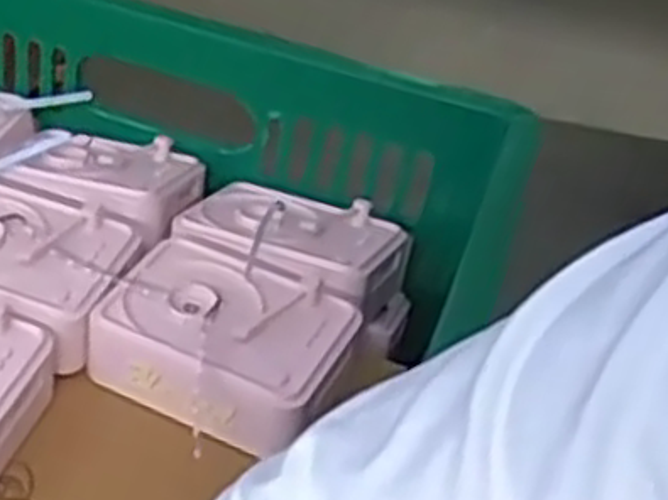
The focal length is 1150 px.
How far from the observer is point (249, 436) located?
0.58 meters

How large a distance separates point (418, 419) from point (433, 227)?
0.45 meters

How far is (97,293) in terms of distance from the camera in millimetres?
608

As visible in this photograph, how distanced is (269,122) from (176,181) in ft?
0.23

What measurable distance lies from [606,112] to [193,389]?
7.201 feet

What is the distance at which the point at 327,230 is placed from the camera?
0.70 metres

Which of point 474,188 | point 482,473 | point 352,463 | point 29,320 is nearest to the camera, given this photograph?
point 482,473

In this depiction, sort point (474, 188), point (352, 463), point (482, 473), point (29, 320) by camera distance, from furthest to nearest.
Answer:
point (474, 188) > point (29, 320) > point (352, 463) > point (482, 473)

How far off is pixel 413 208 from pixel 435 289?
63 mm

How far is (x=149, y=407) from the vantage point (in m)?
0.60

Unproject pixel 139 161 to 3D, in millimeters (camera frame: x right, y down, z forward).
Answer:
(-125, -58, 737)

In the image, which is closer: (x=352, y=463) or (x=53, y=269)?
(x=352, y=463)

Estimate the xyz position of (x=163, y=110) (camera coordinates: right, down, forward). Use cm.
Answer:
(-11.4, -9.3, 76.3)

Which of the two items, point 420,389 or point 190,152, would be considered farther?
point 190,152

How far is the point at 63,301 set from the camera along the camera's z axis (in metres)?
0.60

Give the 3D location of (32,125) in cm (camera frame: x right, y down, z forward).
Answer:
(-20.2, -8.4, 75.8)

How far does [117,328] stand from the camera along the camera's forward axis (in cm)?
59.4

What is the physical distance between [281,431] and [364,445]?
10.82 inches

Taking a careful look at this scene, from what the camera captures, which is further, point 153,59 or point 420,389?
point 153,59

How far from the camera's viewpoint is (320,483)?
30.1cm

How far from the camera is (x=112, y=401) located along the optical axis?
1.995ft

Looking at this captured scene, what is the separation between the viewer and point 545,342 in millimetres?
277

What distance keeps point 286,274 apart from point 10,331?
0.16m
